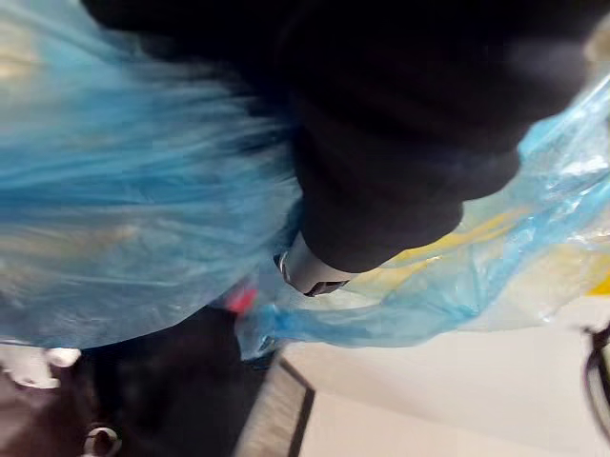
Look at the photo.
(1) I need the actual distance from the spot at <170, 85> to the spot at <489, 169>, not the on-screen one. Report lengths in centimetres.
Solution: 8.1 centimeters.
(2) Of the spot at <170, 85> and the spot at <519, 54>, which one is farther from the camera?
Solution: The spot at <170, 85>.
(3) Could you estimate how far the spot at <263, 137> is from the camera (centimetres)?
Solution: 8.6 centimeters.
